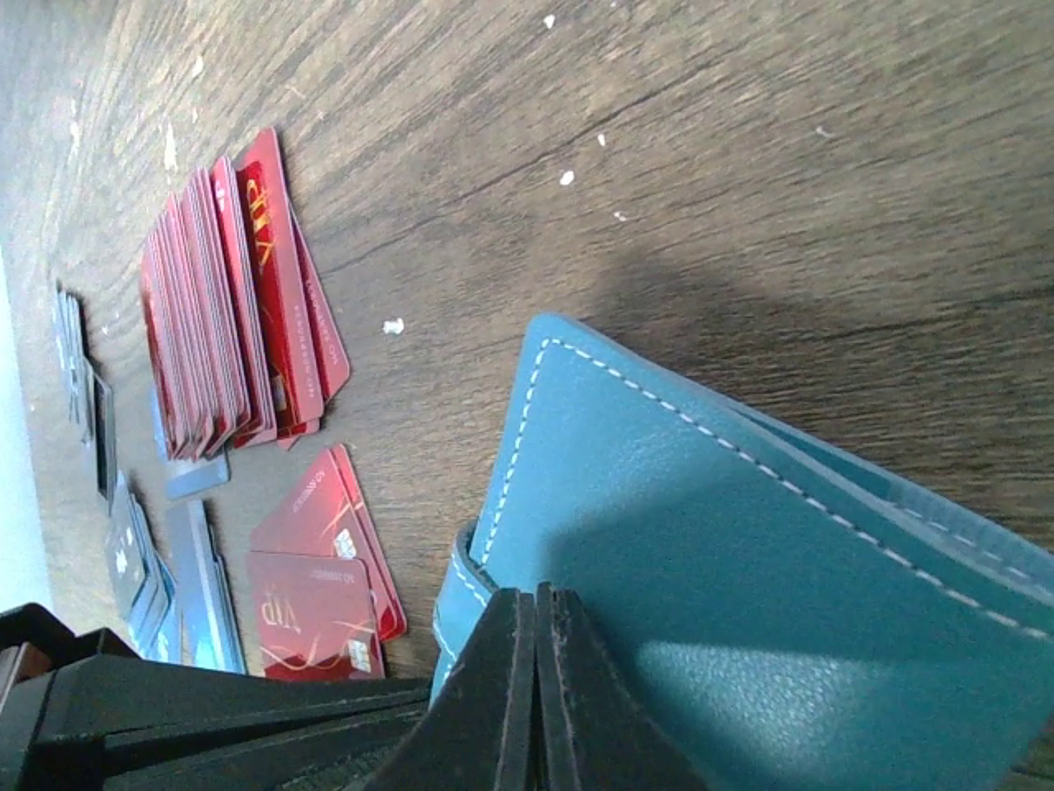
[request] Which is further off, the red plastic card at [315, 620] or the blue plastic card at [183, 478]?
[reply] The blue plastic card
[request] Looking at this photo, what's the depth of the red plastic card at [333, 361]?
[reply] 0.18 m
